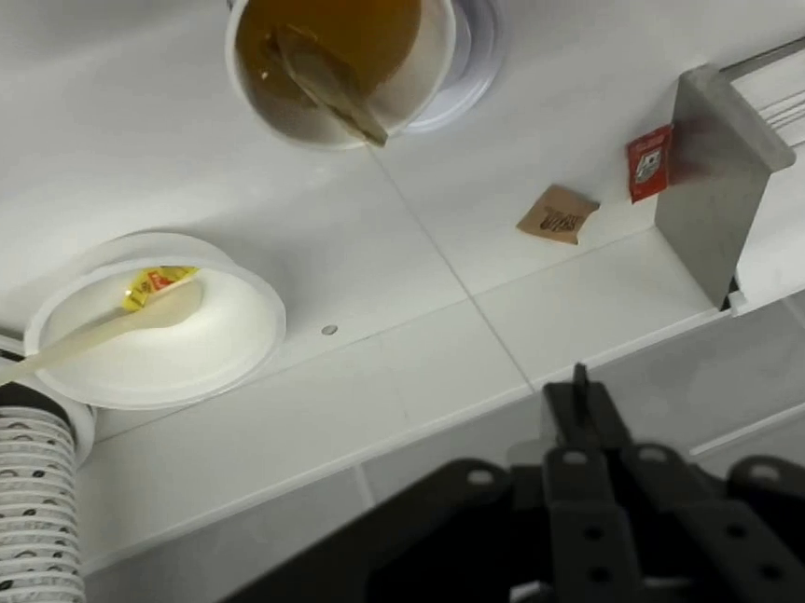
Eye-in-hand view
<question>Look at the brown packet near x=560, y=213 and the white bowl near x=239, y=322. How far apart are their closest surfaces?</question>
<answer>8.2 in.</answer>
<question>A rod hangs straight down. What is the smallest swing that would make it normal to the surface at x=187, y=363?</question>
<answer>50 deg.</answer>
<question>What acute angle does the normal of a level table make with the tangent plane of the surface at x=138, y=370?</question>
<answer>39 deg.</answer>
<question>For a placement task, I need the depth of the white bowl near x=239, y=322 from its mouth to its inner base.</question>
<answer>1.7 in.</answer>
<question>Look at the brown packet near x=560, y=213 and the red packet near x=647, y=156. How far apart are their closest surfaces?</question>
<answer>1.1 in.</answer>
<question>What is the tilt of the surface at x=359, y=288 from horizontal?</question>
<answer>0 deg.</answer>
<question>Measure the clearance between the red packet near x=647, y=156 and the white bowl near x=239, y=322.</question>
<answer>11.5 in.</answer>
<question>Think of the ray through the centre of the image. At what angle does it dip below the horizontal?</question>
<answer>36 deg.</answer>
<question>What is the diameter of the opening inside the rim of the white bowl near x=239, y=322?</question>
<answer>5.6 in.</answer>
